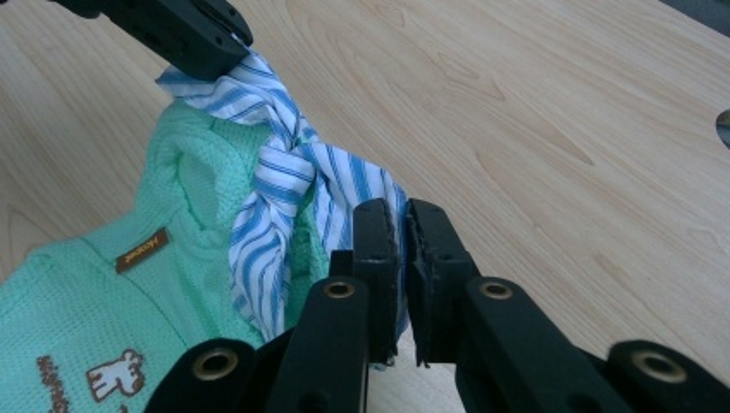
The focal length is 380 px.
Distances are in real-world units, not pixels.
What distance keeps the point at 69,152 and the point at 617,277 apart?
1.089 ft

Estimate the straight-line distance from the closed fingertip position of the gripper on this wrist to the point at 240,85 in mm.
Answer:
67

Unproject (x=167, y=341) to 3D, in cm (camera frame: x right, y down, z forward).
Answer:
(-9.6, 6.7, 18.3)

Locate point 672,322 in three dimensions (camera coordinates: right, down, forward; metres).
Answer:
(0.161, 0.061, 0.194)

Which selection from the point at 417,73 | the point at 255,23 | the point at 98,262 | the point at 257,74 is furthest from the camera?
the point at 255,23

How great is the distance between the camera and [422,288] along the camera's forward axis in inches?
3.14

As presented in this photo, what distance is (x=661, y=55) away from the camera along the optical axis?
0.923 feet

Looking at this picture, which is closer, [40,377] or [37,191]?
[40,377]

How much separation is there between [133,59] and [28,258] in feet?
0.497

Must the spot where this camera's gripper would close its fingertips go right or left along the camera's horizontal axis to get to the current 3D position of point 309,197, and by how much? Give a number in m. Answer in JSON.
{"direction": "left", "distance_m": 0.025}

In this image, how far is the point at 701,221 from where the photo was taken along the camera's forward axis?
0.220 meters

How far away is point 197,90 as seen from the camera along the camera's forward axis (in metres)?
0.133

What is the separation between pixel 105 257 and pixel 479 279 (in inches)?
8.15

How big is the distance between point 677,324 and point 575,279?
5.3 centimetres

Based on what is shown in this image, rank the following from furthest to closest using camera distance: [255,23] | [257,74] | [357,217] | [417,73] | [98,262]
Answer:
[255,23] > [417,73] > [98,262] > [257,74] > [357,217]

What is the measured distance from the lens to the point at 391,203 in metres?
0.095

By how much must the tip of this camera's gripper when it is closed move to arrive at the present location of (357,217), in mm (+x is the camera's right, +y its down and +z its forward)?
(-11, -4, -23)

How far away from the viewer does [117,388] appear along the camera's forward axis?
173 millimetres

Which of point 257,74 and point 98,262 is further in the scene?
point 98,262

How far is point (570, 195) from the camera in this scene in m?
0.226

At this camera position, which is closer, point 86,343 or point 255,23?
point 86,343

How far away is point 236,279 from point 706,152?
0.298 m

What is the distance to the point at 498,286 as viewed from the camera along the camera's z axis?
0.237 feet

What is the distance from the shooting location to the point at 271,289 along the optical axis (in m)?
0.097

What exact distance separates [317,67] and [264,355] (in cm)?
24.2

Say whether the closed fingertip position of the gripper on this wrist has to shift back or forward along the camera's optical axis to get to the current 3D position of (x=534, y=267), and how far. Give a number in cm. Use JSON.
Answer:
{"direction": "forward", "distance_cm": 9.3}

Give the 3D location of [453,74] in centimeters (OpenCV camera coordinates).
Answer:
(6.4, -9.4, 26.8)
